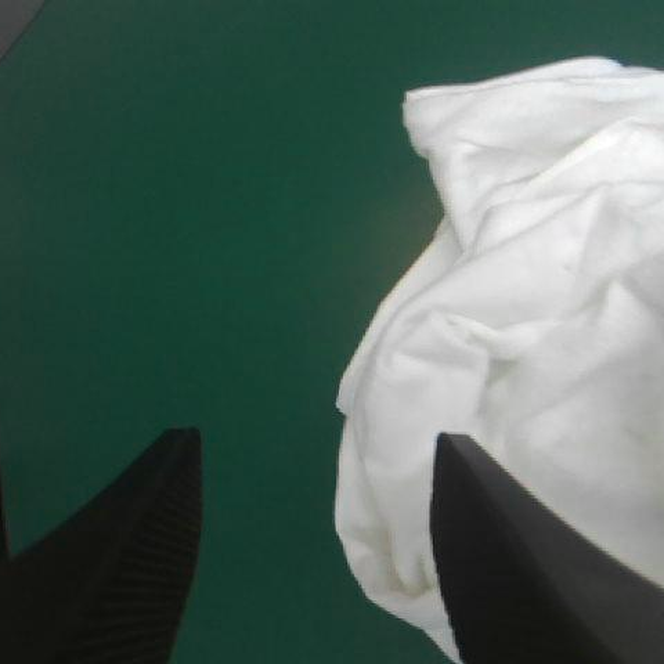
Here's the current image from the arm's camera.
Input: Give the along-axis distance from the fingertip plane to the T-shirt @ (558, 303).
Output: 9.7 cm
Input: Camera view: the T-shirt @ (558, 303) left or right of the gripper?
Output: right
